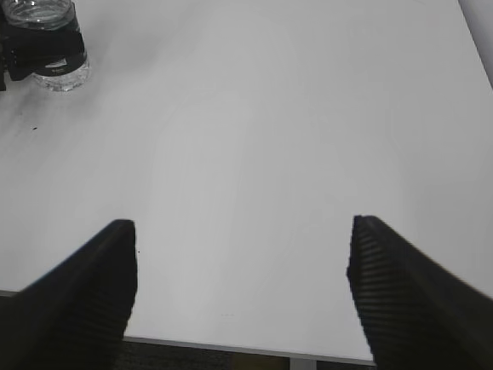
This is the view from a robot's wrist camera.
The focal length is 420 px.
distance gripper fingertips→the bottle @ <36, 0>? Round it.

Close to 14 inches.

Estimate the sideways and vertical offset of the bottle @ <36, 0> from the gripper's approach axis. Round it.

Go 7 inches left and 2 inches up.

